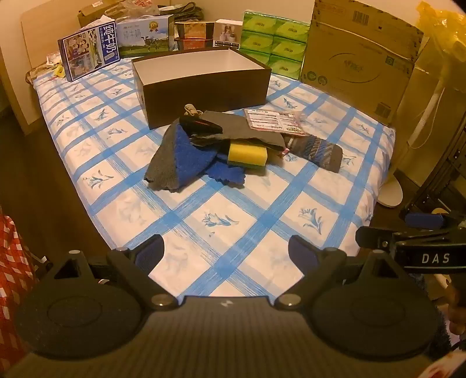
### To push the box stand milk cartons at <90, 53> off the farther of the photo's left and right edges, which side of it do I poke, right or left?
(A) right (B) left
B

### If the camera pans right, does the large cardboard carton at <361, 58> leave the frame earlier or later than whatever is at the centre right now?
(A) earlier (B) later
B

